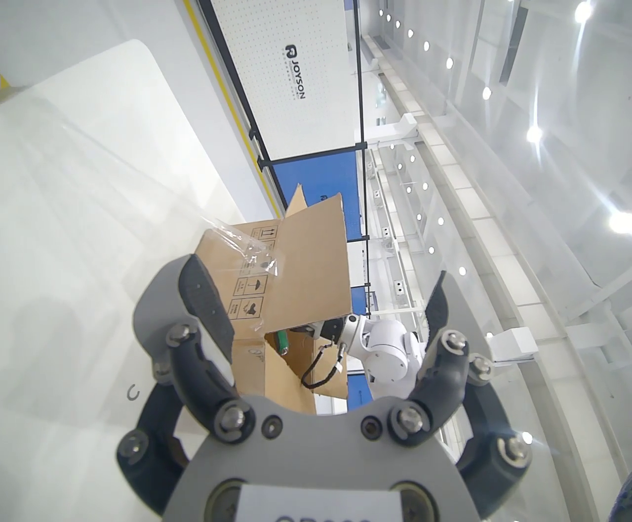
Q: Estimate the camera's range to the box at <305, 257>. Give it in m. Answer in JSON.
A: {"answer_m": 0.34}
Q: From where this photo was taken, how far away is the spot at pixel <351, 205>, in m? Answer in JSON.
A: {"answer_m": 3.02}
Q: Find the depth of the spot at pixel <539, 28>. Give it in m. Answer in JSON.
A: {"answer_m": 3.23}
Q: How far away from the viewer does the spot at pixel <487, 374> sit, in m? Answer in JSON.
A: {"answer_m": 0.08}
